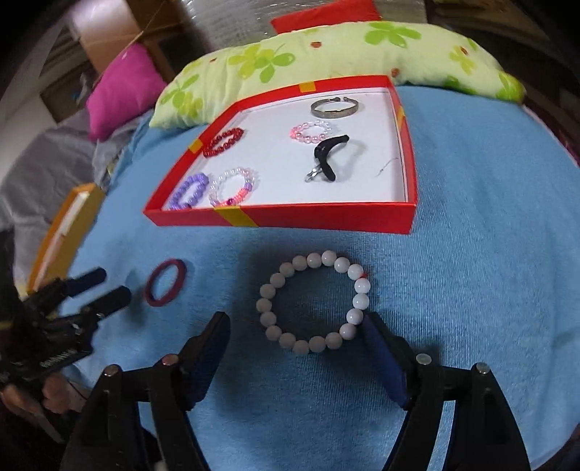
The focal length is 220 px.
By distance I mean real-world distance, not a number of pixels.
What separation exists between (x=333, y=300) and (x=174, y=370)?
9.3 cm

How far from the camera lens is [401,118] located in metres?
0.159

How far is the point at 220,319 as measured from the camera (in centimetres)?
10.2

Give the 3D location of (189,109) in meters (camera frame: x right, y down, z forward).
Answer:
(-0.217, -0.302, 0.350)

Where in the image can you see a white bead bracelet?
[314,300]

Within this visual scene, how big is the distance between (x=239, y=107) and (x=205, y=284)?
0.334 meters

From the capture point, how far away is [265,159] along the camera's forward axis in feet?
0.712

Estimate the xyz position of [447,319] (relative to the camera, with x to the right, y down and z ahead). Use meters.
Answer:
(0.087, 0.036, 0.100)

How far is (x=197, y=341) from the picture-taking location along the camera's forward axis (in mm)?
84

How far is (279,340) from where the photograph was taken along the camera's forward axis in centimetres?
12.3

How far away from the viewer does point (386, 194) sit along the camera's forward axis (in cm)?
15.1

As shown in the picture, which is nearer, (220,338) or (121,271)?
(220,338)

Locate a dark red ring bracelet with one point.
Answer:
[165, 283]

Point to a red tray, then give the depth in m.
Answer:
(326,217), 0.140 m

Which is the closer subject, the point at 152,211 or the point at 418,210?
the point at 418,210

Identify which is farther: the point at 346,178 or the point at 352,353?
the point at 346,178

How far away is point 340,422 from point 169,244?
0.215 metres

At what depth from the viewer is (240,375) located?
0.398 ft

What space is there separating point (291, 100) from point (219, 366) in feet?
1.200

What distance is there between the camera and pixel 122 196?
351 mm
